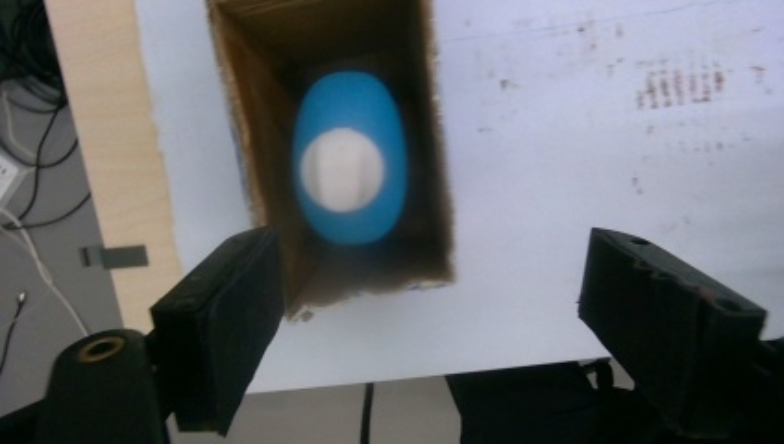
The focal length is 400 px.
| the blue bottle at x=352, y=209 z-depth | 158 mm |
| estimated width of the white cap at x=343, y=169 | 32 mm |
